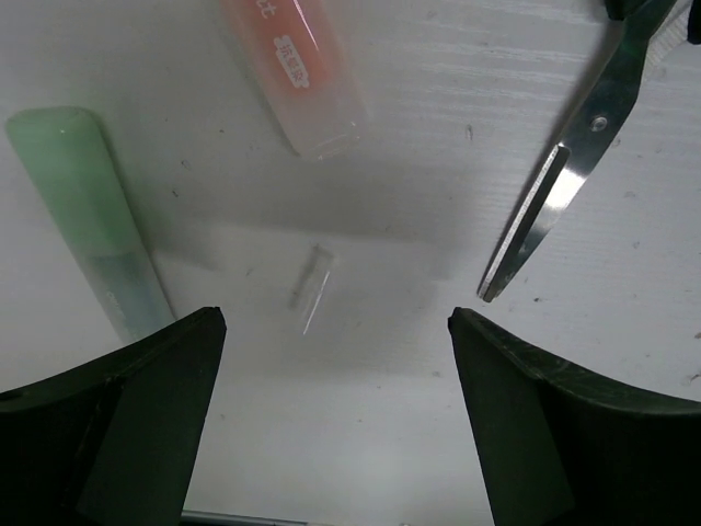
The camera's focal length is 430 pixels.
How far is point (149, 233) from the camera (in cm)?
15.4
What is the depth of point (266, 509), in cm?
28.3
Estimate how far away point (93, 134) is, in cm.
12.4
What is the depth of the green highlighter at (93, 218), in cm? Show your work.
Actual span: about 2.4 cm
Opposite edges: (62, 235), (126, 201)
Span in the image = sqrt((126 - 62)^2 + (235 - 201)^2) = 72 px
Depth = focal length * actual span / span in the image = 430 * 2.4 / 72 = 14.3 cm
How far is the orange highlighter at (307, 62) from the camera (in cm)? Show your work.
Actual span: about 2.3 cm
Opposite edges: (261, 85), (339, 47)
Span in the image = sqrt((339 - 261)^2 + (85 - 47)^2) = 87 px
Depth = focal length * actual span / span in the image = 430 * 2.3 / 87 = 11.4 cm
